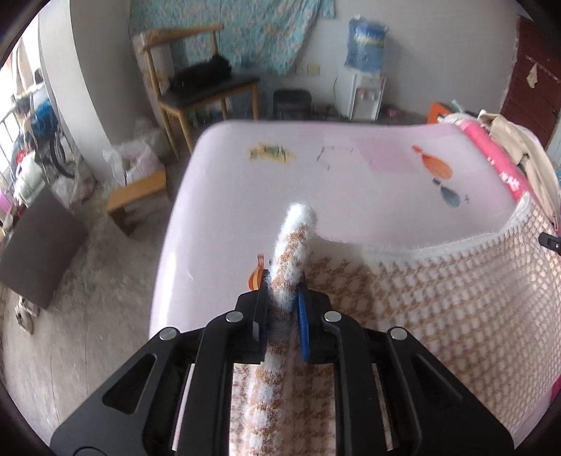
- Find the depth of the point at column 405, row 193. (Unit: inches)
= 10.5
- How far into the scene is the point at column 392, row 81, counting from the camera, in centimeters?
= 121.0
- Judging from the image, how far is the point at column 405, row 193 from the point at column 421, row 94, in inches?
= 68.4
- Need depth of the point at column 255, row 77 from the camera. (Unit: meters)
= 0.760
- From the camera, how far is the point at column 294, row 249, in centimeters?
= 10.4
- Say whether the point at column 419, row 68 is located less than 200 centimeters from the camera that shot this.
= yes
